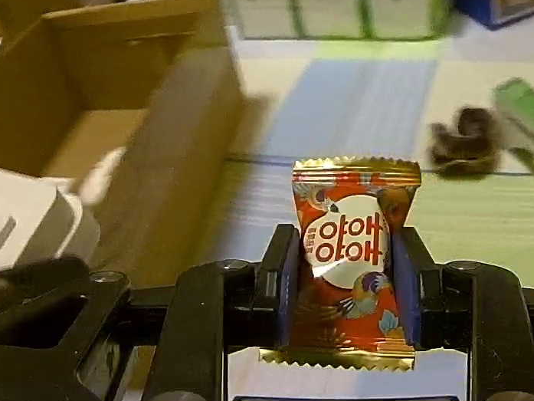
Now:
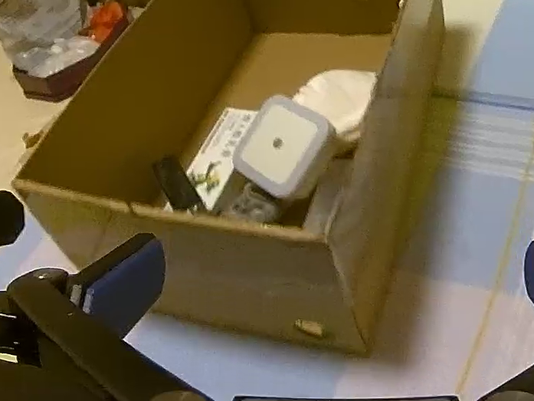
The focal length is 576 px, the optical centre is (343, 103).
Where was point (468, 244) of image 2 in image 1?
hidden
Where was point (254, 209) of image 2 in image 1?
hidden
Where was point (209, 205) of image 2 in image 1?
hidden
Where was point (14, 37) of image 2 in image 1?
out of view
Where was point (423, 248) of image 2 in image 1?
hidden
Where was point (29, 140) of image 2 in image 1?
out of view
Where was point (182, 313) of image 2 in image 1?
out of view
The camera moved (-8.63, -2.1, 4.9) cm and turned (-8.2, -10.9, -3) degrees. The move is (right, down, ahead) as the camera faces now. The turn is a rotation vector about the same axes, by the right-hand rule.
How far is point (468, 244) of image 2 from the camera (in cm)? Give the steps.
Match in image 1: hidden, so can't triangulate
Estimated depth ≈ 38.1 cm
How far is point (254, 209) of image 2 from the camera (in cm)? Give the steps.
Match in image 1: hidden, so can't triangulate
Estimated depth ≈ 40.8 cm
